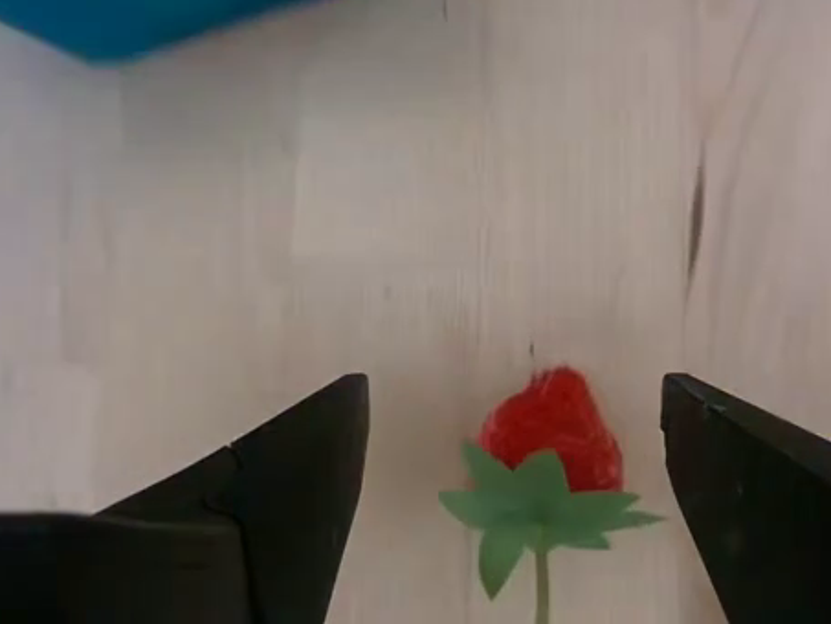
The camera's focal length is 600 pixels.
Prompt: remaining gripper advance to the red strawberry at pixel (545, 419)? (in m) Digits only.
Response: 0.014

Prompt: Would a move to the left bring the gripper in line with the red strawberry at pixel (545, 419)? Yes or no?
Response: No.

